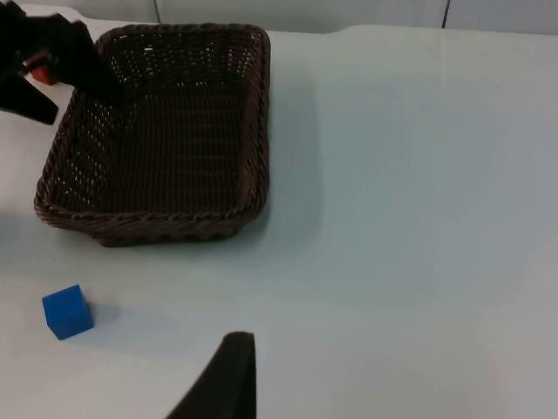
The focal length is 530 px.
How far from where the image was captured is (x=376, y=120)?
1.954 feet

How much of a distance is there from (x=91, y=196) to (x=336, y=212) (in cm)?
23.0

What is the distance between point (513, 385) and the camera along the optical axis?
39.4cm

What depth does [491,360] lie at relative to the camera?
0.407 meters

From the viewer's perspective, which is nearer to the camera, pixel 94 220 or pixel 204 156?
pixel 94 220

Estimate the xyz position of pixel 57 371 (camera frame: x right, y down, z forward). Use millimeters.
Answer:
(-169, 113, 412)

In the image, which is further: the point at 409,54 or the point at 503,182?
the point at 409,54

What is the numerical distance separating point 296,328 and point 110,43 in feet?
1.229

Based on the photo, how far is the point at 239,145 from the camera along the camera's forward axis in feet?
1.839

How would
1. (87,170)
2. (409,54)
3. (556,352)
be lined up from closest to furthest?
1. (556,352)
2. (87,170)
3. (409,54)

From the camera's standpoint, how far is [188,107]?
608 mm

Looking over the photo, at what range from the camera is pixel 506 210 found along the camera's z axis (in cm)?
50.4

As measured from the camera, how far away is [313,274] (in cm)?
46.3

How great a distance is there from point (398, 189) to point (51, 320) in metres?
0.332

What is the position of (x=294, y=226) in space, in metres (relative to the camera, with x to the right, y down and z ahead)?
(0.015, 0.002, 0.499)

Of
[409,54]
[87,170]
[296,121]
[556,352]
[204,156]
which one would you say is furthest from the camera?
[409,54]

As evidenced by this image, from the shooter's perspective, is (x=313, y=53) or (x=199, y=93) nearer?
(x=199, y=93)

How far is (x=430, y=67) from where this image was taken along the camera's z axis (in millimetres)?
657

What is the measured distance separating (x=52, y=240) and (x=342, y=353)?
28.5 centimetres

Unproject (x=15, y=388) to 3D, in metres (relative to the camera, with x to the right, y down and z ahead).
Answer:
(-0.199, 0.123, 0.405)

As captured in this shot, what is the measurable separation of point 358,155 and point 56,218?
0.301 meters

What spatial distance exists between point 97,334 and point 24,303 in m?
0.075

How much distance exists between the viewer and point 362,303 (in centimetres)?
44.3
